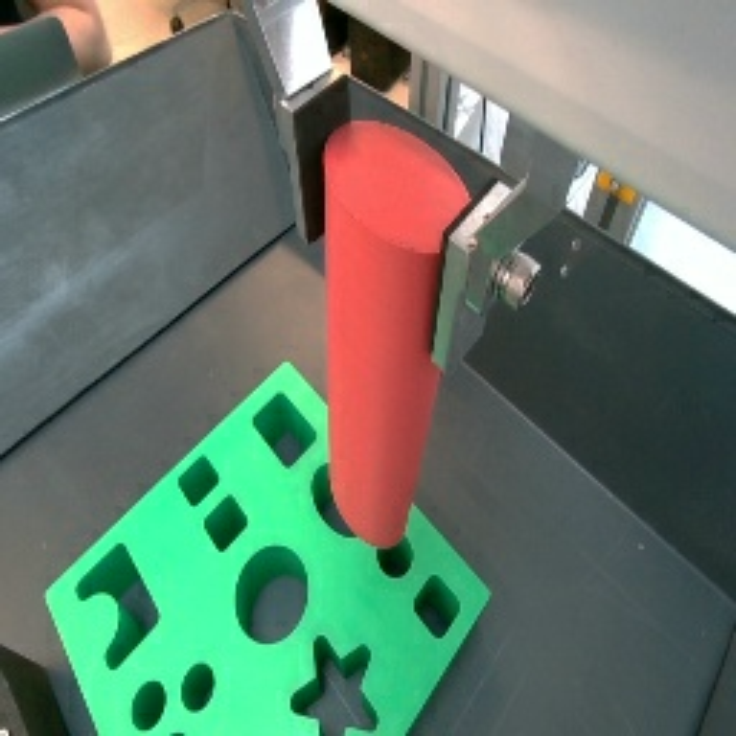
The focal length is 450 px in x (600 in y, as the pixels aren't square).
[request] I want to know how far point (582,461) is from the camera. Answer in cm.
[reply] 40.9
[request] What's the straight distance from point (357,245) over to point (582,461), in cm?
[reply] 36.3
[request] What's the camera depth reading for point (214,677), in cm?
[reply] 31.3
[request] Distance of point (605,386) relative to point (688,452), in cm?
[reply] 6.8
[request] Estimate depth: point (605,386). Answer in cm.
[reply] 37.3
[request] Which is at a greater distance from the camera, point (125,656) or point (130,73)?
[reply] point (130,73)
[request] Which sits closer to the camera, point (357,245) or point (688,452), in this frame?
[reply] point (357,245)
